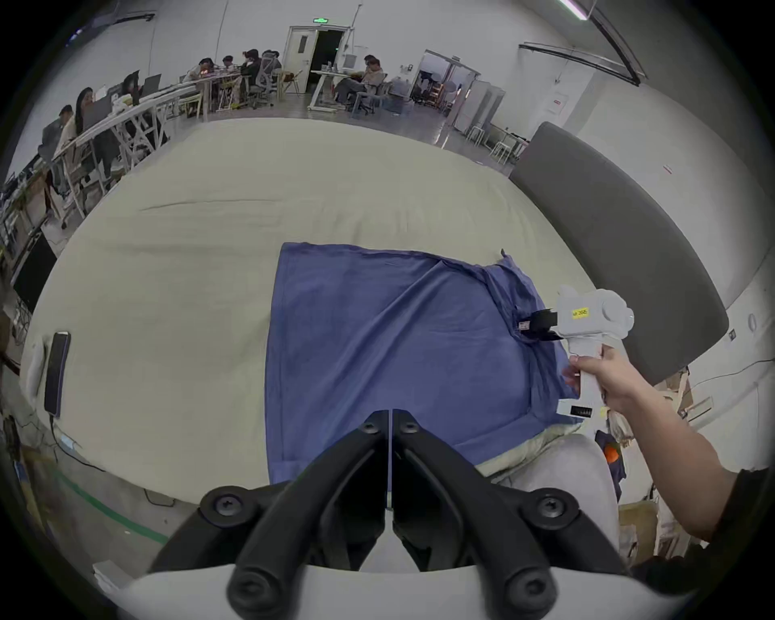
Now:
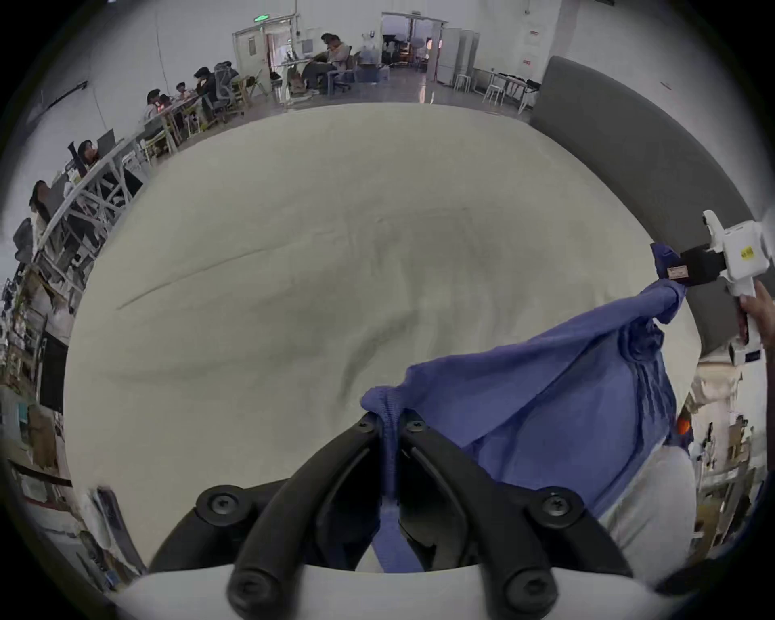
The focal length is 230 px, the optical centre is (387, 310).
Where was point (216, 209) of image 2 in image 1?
[239, 169]
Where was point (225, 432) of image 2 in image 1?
[200, 286]
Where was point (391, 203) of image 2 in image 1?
[358, 197]
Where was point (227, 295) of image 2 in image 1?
[234, 216]
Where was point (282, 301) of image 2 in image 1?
[269, 227]
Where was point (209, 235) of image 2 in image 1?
[231, 183]
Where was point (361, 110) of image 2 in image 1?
[368, 134]
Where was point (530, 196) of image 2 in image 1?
[469, 220]
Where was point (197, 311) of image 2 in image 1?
[210, 221]
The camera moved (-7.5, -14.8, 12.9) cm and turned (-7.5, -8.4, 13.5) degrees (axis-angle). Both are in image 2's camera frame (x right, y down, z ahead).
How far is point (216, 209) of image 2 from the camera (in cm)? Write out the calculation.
In image 1: (239, 169)
Lens distortion: too large to triangulate
Estimated depth ≈ 35.8 cm
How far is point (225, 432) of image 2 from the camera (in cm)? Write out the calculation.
In image 1: (200, 286)
Lens distortion: too large to triangulate
Estimated depth ≈ 18.9 cm
